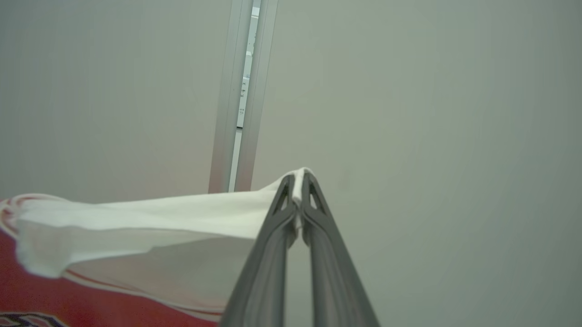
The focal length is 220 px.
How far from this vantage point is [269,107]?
1.419 ft

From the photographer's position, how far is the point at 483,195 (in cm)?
48.7

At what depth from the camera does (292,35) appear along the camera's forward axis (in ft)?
1.355

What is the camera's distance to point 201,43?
0.422m

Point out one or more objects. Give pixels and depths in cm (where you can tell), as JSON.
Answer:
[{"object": "white sleeve", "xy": [150, 215]}, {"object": "metal post", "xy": [231, 95], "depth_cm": 42.7}]

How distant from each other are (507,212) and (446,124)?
26.0 centimetres

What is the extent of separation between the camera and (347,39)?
1.407 ft

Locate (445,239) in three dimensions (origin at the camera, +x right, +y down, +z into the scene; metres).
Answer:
(0.348, 0.171, 0.495)

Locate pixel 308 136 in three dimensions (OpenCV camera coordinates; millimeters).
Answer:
(35, -54, 450)

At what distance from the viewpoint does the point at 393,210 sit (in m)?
0.480

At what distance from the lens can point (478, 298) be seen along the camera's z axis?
518mm

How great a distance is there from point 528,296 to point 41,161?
115.5 centimetres

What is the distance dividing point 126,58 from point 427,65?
58.2 cm

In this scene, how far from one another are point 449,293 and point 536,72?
527 millimetres

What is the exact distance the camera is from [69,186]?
44.9cm

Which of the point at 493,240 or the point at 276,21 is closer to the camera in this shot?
the point at 276,21
